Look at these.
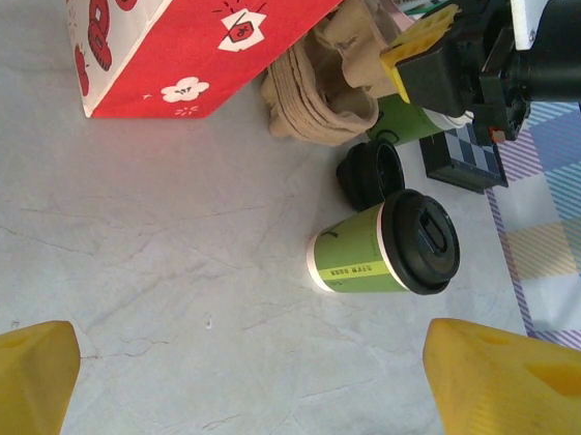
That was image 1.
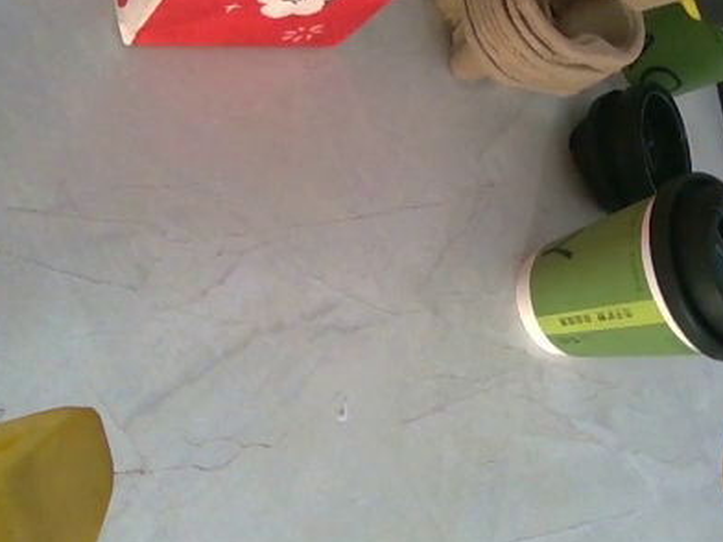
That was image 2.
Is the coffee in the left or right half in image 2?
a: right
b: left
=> a
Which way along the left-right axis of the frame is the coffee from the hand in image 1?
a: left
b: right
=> b
